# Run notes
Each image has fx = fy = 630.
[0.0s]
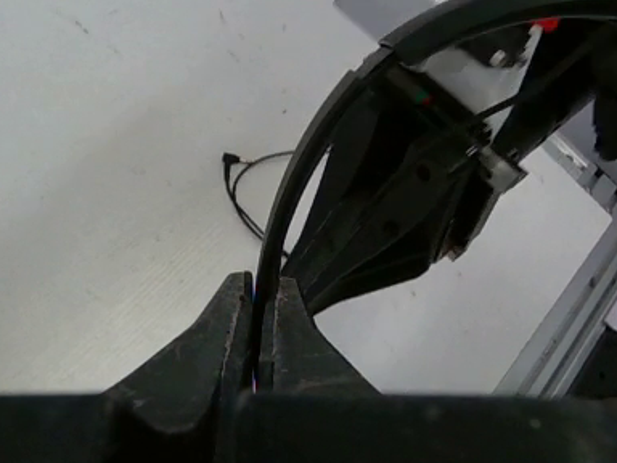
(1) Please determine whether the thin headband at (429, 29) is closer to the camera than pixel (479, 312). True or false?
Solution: True
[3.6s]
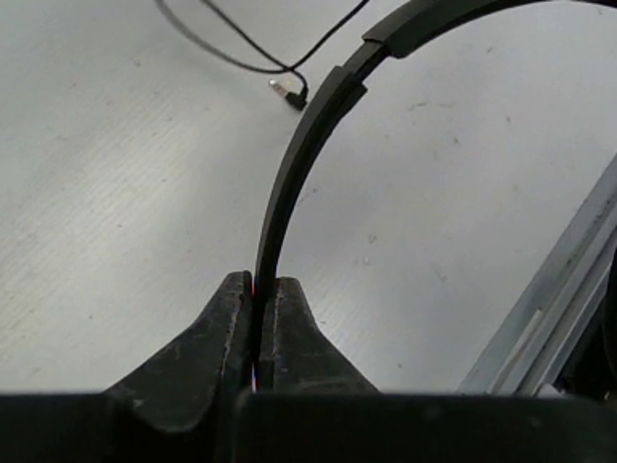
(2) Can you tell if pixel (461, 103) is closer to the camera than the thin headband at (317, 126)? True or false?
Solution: False
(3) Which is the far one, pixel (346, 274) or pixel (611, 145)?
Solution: pixel (611, 145)
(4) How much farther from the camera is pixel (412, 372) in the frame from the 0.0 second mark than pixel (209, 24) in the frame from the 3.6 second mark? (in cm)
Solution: 12.9
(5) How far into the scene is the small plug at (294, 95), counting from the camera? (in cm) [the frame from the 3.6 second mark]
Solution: 40.5
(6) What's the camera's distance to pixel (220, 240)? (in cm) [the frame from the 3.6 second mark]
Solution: 37.1
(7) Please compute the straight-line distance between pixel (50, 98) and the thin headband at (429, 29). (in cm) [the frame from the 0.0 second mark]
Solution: 45.4
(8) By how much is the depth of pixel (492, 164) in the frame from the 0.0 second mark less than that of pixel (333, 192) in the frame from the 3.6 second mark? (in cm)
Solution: 15.7
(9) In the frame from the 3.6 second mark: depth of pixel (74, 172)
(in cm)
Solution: 34.7
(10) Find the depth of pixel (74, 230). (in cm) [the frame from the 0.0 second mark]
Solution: 47.2
